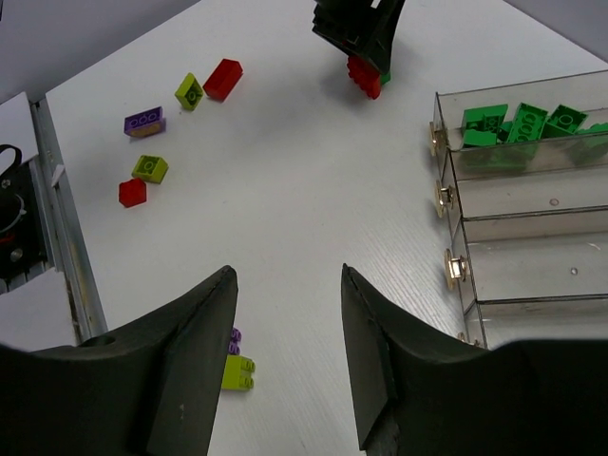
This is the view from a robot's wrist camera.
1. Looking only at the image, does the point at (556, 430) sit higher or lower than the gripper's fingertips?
lower
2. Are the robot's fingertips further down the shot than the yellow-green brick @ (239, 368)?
no
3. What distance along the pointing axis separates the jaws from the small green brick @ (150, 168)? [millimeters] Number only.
323
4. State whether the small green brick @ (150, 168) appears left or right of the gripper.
left
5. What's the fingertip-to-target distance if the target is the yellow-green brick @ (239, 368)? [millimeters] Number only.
258
